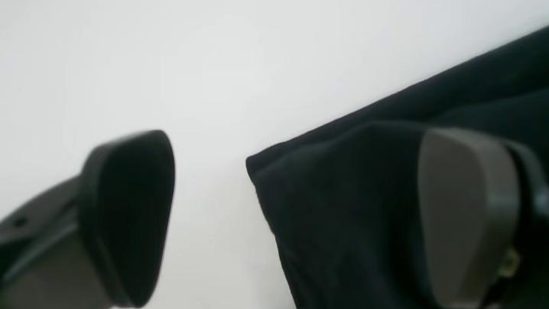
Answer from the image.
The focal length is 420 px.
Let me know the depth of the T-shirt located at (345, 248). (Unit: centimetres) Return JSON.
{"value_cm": 18.6}

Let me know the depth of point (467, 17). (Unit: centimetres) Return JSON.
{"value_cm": 16.2}

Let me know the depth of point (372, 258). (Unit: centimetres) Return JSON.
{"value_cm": 18.0}

